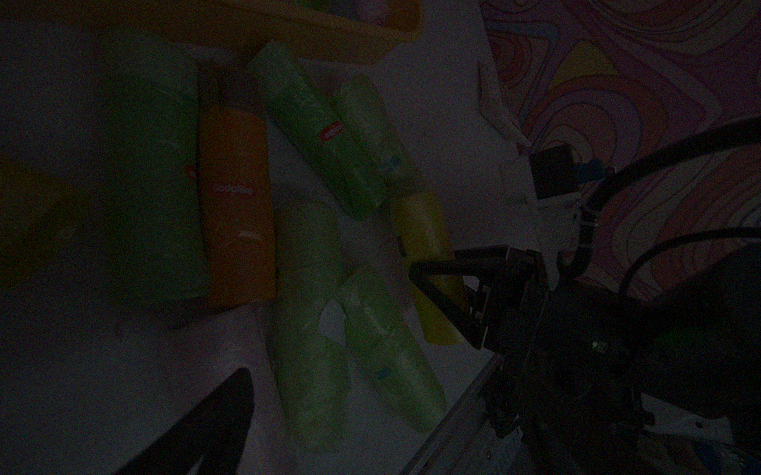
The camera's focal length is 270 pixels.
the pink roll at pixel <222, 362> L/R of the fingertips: left
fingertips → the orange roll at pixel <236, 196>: 136 mm
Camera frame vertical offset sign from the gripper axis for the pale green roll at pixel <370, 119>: up
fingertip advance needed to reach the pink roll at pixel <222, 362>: 38 mm
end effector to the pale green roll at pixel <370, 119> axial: 202 mm
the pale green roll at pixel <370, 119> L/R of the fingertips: left
